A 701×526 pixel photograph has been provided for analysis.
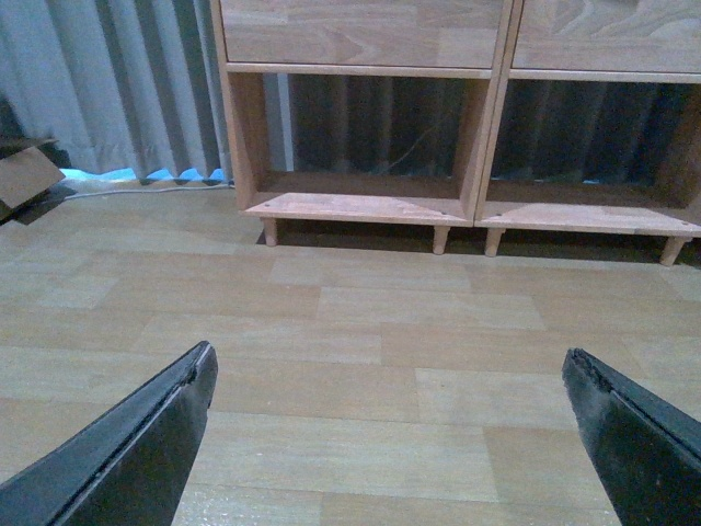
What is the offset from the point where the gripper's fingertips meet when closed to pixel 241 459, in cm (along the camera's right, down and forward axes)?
(-17.4, 26.7, 55.8)

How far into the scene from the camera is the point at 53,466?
65 mm

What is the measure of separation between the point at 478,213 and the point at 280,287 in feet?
1.74

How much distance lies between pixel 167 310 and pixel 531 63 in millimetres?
933

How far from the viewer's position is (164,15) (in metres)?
1.22

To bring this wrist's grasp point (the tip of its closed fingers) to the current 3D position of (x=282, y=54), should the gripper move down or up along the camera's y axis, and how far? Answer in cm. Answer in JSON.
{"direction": "up", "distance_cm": 47.2}

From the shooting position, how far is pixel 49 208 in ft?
4.45

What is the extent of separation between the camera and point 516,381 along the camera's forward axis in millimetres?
797

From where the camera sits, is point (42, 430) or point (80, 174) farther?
point (80, 174)

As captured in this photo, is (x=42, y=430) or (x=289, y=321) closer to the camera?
(x=42, y=430)

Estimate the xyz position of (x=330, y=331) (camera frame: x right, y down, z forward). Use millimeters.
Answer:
(-41, 128, 905)

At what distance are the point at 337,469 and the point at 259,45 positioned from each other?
825mm

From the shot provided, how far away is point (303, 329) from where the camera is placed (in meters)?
0.91

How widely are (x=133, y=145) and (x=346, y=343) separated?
1.05 metres

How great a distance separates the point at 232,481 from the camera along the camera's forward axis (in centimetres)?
63.0

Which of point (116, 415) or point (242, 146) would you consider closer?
point (116, 415)

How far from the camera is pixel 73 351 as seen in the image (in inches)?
33.18

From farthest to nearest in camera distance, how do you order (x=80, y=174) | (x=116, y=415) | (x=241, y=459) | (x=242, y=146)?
(x=80, y=174) → (x=242, y=146) → (x=241, y=459) → (x=116, y=415)

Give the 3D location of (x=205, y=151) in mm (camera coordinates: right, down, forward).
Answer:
(-488, -396, 1469)

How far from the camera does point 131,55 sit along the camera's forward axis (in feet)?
4.22

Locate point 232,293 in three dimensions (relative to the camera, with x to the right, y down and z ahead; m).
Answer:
(-0.272, 0.055, 1.013)

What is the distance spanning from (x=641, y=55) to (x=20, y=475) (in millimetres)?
1118

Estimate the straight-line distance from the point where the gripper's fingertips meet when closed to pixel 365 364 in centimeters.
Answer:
74.4

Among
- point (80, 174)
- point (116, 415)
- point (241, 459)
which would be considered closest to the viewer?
point (116, 415)

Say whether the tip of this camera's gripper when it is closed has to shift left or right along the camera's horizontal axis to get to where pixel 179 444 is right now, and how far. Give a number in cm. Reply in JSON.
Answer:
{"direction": "left", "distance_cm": 4.2}

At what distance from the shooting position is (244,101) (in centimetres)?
106.5

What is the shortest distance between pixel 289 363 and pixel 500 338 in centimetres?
43.0
